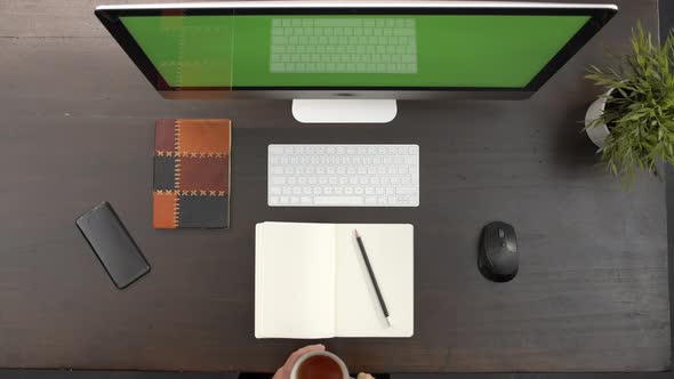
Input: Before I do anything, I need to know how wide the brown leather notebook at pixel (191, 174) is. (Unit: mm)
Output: 139 millimeters
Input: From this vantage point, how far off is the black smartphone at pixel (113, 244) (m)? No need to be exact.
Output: 1.04 meters
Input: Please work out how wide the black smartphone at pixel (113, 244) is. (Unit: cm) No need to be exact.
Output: 7 centimeters
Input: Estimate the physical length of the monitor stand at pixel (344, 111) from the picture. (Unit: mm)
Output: 196 millimeters
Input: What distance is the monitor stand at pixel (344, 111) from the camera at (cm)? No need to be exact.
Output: 105 centimeters
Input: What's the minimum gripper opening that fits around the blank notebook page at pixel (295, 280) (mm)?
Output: 140 millimeters
